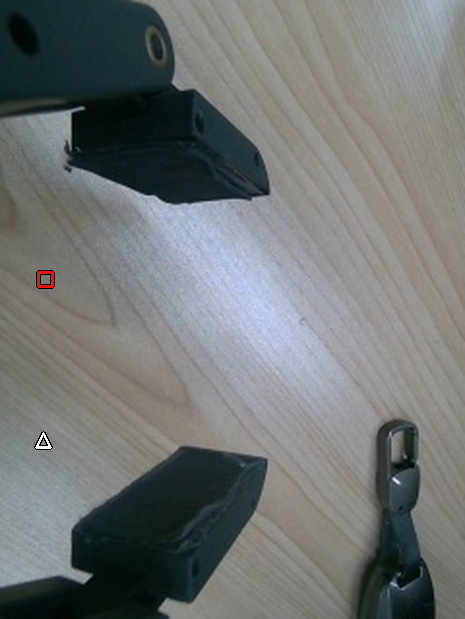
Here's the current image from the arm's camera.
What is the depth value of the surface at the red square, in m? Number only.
0.119
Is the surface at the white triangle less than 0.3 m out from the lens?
yep
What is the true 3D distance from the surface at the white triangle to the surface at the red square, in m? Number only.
0.048
